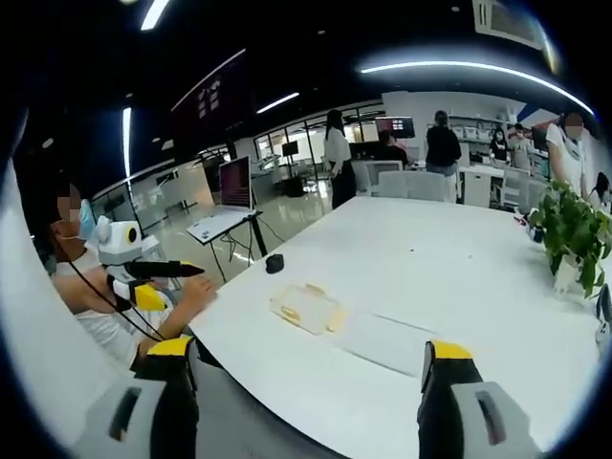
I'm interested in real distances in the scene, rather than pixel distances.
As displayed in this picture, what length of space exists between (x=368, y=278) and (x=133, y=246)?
0.539 m

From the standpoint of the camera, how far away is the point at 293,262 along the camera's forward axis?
68.5cm

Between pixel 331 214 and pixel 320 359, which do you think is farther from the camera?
pixel 331 214

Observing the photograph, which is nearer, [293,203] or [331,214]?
[331,214]

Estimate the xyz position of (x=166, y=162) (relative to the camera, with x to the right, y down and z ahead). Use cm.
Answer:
(-402.7, -233.5, 444.7)

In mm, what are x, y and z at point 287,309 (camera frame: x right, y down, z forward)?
(-48, 164, 479)

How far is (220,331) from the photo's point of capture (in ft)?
1.444

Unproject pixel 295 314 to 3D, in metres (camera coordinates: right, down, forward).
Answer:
(-0.028, 0.169, 0.460)

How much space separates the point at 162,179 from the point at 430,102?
7213 mm

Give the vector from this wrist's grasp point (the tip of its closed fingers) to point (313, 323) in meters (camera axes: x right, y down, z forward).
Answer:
(0.003, 0.123, 0.294)

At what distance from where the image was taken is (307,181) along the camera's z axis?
533.2 centimetres

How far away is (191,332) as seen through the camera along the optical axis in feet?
1.522

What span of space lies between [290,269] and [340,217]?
1.503 feet

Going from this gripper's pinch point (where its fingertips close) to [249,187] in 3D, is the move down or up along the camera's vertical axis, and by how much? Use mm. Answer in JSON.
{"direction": "up", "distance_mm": 282}

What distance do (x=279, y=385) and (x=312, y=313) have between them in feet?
0.633

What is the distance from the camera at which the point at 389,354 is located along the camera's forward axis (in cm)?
30.9

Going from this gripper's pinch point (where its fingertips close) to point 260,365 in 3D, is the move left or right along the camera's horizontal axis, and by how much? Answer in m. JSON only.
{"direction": "left", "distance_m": 0.103}

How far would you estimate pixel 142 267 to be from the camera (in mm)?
251

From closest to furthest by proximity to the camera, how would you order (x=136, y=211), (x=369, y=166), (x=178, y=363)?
(x=178, y=363), (x=369, y=166), (x=136, y=211)

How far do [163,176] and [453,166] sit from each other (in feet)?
20.923

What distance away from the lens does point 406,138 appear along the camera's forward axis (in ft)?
8.212

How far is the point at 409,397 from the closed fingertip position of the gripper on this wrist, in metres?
0.261

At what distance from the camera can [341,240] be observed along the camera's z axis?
29.76 inches

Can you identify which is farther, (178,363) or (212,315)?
(212,315)

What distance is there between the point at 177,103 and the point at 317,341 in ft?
4.084

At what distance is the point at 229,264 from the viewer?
7.953ft

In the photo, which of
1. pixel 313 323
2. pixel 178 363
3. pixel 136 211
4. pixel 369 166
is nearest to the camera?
pixel 178 363
